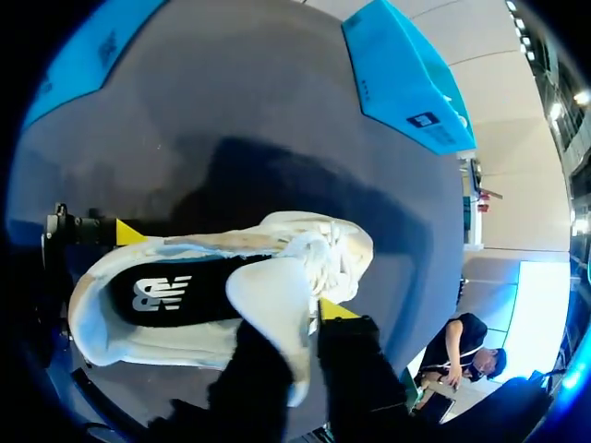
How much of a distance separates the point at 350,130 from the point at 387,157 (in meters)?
0.096

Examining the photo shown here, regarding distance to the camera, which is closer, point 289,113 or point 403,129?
point 289,113

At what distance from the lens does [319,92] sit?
24.1cm

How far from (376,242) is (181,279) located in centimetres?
27.7

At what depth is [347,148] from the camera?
0.269 meters

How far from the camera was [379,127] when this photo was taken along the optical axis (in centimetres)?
31.2

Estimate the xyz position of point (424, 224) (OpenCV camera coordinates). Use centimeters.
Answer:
(27.4, -0.5, 40.4)

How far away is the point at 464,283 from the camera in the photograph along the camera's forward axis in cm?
131.9

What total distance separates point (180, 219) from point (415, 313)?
51.7cm

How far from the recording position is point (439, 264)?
1.561 ft

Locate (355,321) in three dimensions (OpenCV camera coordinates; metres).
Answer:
(0.022, 0.045, 0.083)

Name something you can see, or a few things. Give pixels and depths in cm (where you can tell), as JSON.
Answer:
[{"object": "raised white tongue", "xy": [273, 295]}, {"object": "black insole", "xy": [175, 290], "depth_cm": 12.4}]

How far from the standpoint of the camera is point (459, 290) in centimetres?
109.3

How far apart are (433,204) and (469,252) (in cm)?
183.6

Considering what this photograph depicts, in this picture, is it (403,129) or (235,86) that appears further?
(403,129)

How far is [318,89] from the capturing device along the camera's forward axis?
9.45 inches

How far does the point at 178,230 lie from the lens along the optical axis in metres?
0.159

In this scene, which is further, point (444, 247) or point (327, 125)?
point (444, 247)
